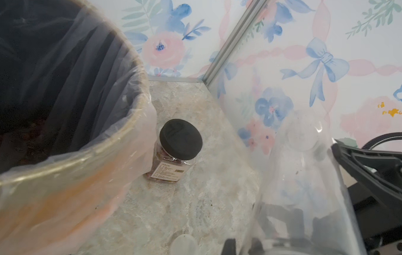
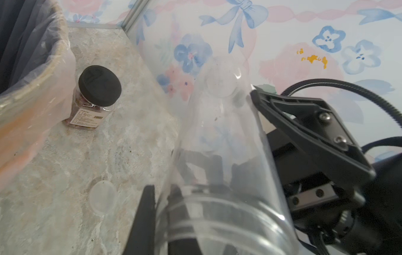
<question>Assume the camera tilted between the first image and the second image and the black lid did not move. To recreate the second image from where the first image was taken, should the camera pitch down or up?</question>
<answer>down</answer>
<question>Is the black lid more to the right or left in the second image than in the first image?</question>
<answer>left</answer>
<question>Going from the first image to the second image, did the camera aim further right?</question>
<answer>yes</answer>
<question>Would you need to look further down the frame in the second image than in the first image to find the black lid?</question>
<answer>no</answer>
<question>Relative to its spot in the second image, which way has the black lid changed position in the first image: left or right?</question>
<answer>right</answer>
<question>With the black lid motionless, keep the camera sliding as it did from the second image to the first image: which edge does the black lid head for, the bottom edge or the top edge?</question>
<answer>the bottom edge</answer>
